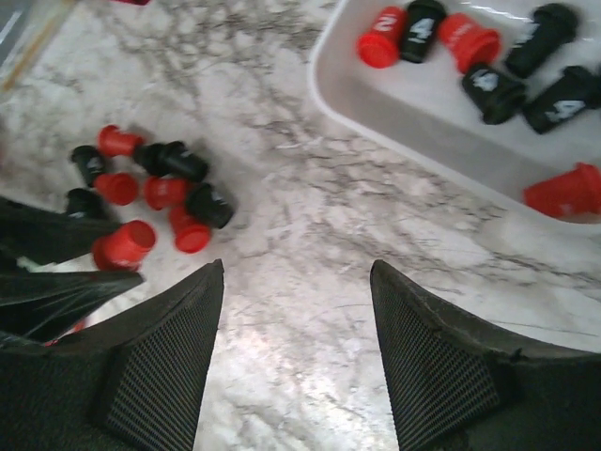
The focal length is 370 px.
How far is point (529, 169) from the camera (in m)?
0.275
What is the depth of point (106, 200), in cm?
43.4
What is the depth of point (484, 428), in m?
0.065
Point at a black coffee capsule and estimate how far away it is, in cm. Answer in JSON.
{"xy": [498, 94], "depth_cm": 26.1}
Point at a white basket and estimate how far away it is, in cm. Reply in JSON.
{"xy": [409, 107], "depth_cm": 31.4}
